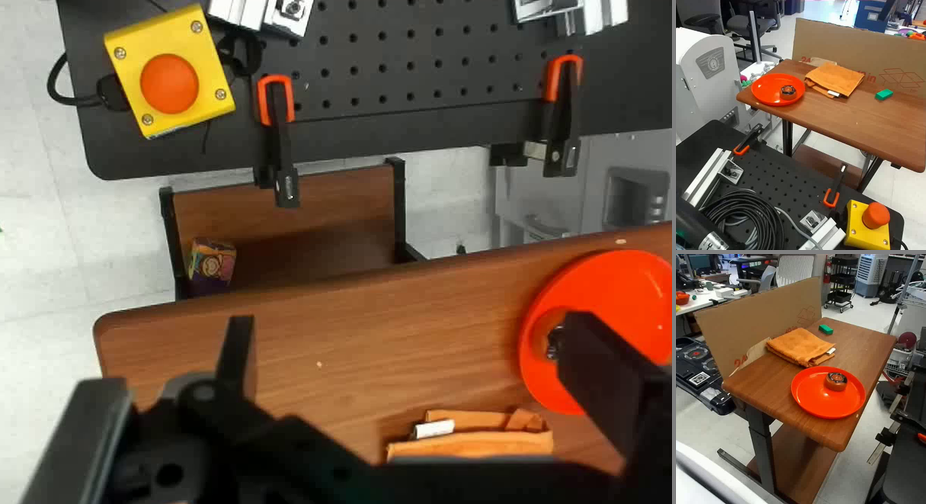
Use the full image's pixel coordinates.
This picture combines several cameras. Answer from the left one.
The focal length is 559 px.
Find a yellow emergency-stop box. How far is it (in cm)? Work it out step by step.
Pixel: (170, 45)
Endpoints: (123, 88), (218, 56)
Apparent size = sqrt((218 - 123)^2 + (88 - 56)^2) = 100 px
Actual size: about 7.2 cm
Depth = focal length * actual size / apparent size = 559 * 7.2 / 100 = 40.2 cm
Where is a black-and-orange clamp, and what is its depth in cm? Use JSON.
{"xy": [278, 138], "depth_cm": 46.4}
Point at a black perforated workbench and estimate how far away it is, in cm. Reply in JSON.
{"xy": [370, 133], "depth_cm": 50.3}
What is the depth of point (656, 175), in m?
0.84
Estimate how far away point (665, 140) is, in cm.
81.1
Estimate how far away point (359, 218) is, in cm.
125.5
